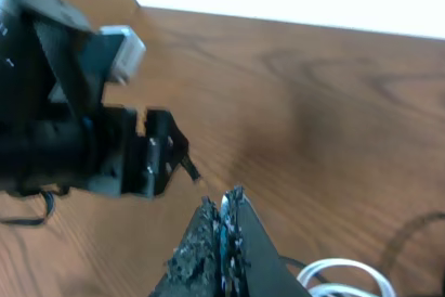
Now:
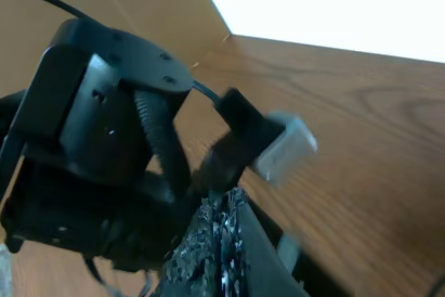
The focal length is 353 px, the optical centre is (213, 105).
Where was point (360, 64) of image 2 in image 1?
[263, 30]
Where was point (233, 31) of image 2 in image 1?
[140, 3]
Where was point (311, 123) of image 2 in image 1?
[220, 87]
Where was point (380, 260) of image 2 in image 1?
[286, 205]
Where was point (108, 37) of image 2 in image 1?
moved
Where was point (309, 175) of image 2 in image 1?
[220, 136]
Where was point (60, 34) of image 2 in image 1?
moved
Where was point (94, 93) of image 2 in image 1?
moved
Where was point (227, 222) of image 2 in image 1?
on the gripper
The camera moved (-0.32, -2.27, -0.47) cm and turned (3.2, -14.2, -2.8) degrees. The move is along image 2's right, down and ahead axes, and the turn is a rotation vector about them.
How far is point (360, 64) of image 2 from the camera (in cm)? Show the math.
In image 1: (263, 30)
Lens distortion: small
Without the rotation = (263, 30) rotated by (-3.2, 14.2, 2.8) degrees = (360, 51)
Parallax in y = 51 - 64 = -13 px
Pixels from centre = 51 - 105 = -54 px
Depth = (focal length · move down - pixels from centre · move ahead) / parallax = (353 · (-2.27) - (-54) · (-0.47)) / (-13) = (-801.31 - 25.38) / (-13) = -826.69 / (-13) = 63.6 cm
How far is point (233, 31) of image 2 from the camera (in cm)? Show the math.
In image 1: (140, 3)
Lens distortion: small
Without the rotation = (140, 3) rotated by (-3.2, 14.2, 2.8) degrees = (233, 25)
Parallax in y = 25 - 31 = -6 px, too small to triangulate
Depth ≈ 103.0 cm
